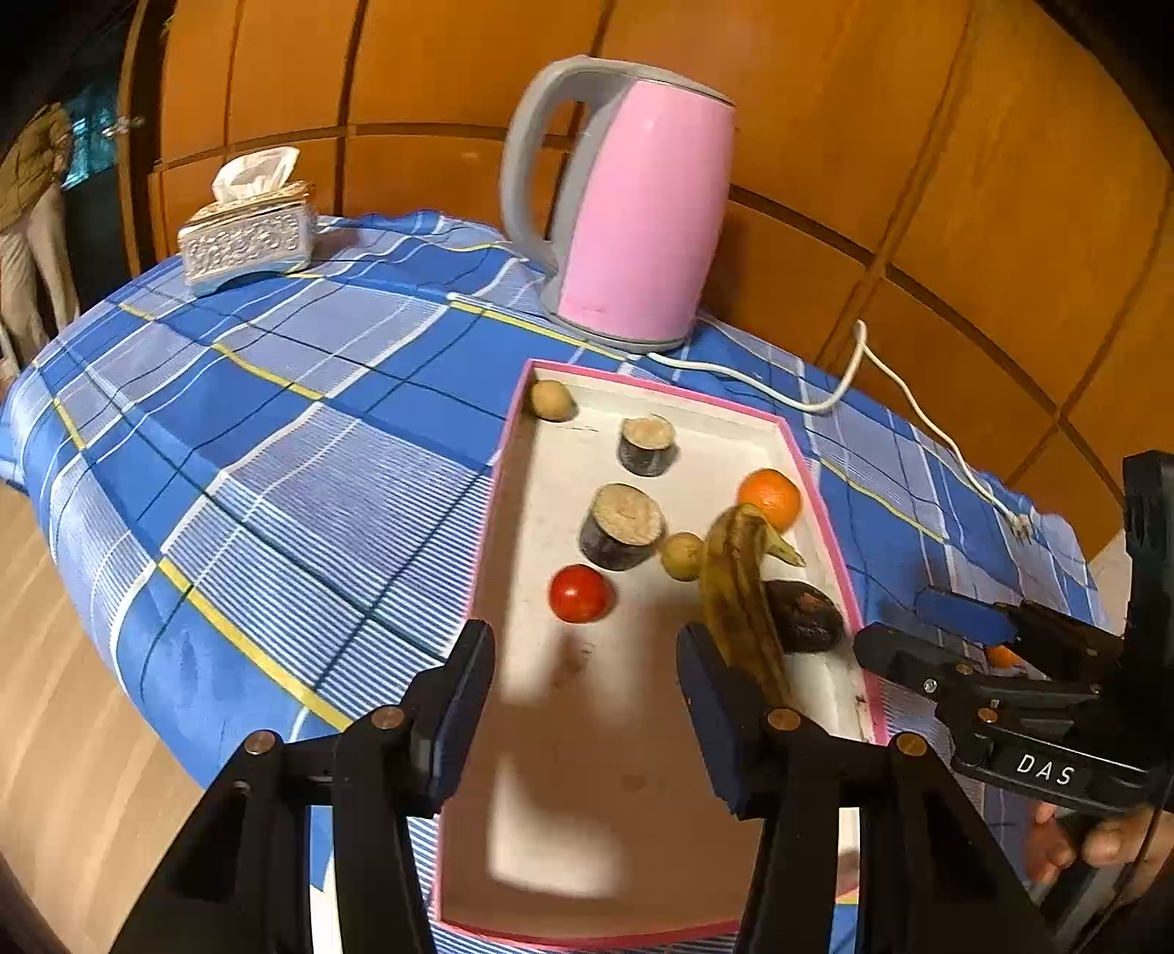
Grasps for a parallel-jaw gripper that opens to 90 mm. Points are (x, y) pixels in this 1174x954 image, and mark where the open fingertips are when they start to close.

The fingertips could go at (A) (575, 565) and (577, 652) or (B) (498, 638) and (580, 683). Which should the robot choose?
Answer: A

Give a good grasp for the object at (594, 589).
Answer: [[523, 586], [623, 626]]

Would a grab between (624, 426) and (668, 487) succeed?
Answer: Yes

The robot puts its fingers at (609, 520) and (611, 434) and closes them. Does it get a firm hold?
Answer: No

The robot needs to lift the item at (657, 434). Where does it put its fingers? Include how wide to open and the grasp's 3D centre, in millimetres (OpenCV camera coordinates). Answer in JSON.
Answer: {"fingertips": [[598, 438], [682, 473]], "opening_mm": 56, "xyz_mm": [35, -34, 276]}

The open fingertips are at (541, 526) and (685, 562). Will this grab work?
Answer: No

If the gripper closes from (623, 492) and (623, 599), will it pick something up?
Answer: Yes

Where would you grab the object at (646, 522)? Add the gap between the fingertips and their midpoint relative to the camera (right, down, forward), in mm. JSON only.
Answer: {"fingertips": [[581, 503], [655, 578]], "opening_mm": 56, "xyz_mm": [17, 14, 228]}

